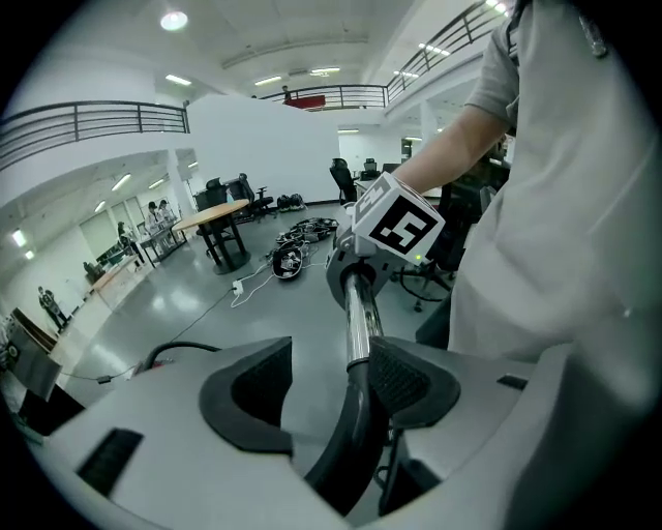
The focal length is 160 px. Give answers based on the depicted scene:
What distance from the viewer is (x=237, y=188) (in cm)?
320.6

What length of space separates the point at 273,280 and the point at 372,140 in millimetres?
6771

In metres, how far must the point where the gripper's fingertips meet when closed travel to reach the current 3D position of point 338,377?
0.951

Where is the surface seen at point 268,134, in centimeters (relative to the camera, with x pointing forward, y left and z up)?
(314.0, 155.4, 322.7)

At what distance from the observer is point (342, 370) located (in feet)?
2.795

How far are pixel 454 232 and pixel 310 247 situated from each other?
172.0cm

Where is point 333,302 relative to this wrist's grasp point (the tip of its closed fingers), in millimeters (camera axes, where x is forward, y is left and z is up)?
(1222, -20, -298)

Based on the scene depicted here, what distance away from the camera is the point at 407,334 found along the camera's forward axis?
3.251 ft

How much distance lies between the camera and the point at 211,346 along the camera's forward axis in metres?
0.984

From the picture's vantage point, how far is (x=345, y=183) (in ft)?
7.732

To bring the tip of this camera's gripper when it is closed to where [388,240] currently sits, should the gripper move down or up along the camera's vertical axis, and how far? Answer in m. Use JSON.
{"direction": "up", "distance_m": 0.077}

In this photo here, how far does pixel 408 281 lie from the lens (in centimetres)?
143.1

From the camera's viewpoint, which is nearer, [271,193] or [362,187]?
[362,187]

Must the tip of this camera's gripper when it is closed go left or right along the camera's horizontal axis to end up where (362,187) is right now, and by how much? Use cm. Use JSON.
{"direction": "right", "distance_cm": 35.7}

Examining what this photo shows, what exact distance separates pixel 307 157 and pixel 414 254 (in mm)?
4422

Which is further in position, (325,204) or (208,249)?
(325,204)

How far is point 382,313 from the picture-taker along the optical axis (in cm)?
117.8

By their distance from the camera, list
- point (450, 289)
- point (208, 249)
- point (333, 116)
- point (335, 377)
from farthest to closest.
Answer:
1. point (333, 116)
2. point (208, 249)
3. point (450, 289)
4. point (335, 377)

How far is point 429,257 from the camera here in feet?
3.143

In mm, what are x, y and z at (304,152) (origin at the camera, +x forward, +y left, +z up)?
(3528, 659, 2820)

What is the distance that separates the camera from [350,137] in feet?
17.248

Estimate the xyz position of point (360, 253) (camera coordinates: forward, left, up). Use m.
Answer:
(0.180, -0.035, 0.011)

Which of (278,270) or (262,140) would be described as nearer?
(278,270)

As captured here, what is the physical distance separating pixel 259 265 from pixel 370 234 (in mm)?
2017

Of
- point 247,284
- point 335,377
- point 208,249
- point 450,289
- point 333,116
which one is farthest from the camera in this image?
point 333,116

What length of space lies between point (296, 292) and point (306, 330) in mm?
448

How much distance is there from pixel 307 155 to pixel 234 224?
2.826 m
